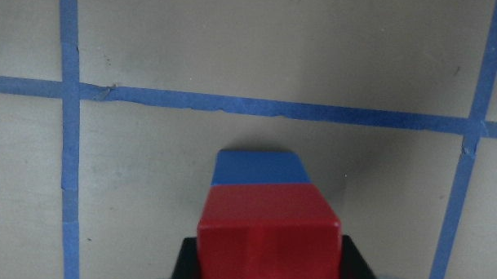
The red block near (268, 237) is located 1.2 in from the end effector's fingertips.
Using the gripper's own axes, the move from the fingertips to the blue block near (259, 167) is 0.0 in left, 1.2 in up and 1.7 in forward.
